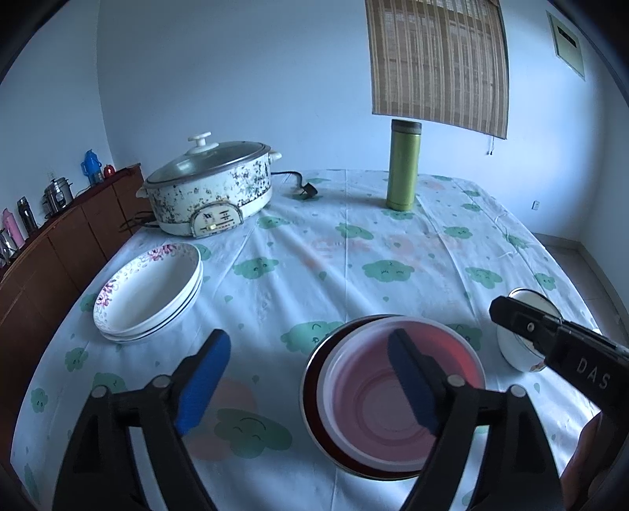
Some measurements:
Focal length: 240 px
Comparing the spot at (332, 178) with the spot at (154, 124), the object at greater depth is the spot at (154, 124).
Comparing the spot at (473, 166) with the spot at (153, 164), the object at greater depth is the spot at (153, 164).
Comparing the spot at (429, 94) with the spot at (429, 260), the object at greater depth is the spot at (429, 94).
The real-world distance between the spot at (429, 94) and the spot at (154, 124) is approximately 2.29 m.
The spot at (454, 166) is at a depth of 1.53 m.
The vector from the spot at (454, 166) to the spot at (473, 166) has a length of 0.19 m.
